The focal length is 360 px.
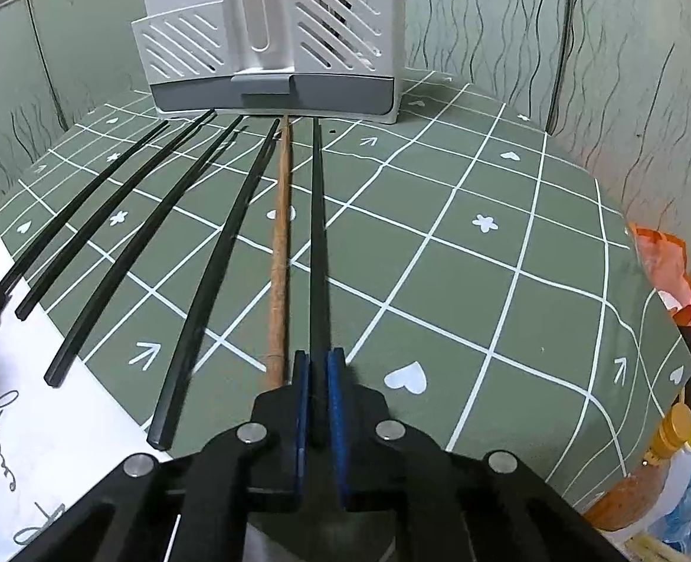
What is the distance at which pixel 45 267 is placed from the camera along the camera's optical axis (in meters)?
0.167

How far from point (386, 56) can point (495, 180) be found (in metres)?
0.118

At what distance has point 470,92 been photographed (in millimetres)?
333

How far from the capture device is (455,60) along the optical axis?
56.0 cm

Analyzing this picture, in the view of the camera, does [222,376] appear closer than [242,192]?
Yes

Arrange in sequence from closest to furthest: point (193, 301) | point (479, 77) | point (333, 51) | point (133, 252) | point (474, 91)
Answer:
point (193, 301), point (133, 252), point (333, 51), point (474, 91), point (479, 77)

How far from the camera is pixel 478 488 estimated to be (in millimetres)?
67

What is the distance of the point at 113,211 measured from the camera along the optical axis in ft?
0.655

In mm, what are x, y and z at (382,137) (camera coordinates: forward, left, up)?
(251, -29, 104)

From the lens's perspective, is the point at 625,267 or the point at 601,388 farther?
the point at 625,267

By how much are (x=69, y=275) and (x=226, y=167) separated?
12.3cm

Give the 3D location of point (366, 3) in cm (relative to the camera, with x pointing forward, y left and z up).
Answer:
(19.7, -1.9, 19.1)

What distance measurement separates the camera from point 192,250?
17.3 cm

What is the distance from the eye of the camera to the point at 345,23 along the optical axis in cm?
21.2

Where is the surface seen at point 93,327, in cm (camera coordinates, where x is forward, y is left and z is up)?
(14.1, 11.9, -2.3)

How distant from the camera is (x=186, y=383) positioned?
12.6 cm

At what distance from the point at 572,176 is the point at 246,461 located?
0.271 m

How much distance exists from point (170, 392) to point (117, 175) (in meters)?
0.200

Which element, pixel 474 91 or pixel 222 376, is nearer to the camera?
pixel 222 376

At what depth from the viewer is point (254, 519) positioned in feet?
0.306

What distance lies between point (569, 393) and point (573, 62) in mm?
588

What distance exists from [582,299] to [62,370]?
0.243m

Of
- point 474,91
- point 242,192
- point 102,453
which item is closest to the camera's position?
point 102,453
